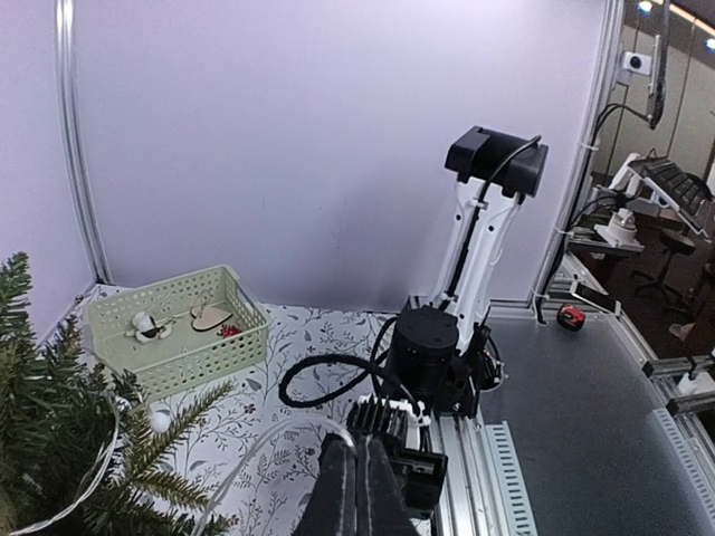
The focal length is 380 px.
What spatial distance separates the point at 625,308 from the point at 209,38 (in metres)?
2.861

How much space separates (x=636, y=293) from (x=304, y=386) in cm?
294.7

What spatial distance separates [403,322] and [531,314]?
1.931ft

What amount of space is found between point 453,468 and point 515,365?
26.1cm

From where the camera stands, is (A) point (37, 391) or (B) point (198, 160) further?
(B) point (198, 160)

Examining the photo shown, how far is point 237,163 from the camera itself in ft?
2.202

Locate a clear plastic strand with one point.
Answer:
(260, 444)

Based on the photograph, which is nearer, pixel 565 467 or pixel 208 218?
pixel 565 467

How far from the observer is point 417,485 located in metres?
0.259

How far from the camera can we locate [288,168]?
2.213 ft

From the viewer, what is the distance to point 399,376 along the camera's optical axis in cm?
31.2

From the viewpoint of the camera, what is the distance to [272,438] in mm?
487

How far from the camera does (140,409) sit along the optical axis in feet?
0.727

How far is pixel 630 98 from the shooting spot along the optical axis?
8.592ft

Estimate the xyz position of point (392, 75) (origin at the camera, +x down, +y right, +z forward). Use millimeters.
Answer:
(-315, 64, 585)

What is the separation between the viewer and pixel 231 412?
0.516m

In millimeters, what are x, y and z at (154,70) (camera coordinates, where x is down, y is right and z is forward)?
(-354, -368, 576)

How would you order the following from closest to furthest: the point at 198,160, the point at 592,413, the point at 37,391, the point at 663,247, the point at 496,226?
1. the point at 37,391
2. the point at 496,226
3. the point at 592,413
4. the point at 198,160
5. the point at 663,247
